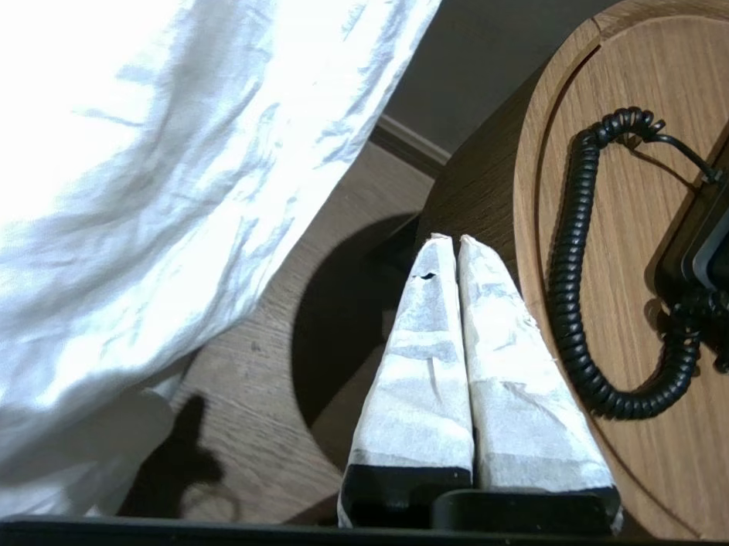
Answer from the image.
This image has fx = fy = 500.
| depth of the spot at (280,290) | 86.6 cm |
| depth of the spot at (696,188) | 31.6 cm |
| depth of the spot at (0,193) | 14.7 cm |
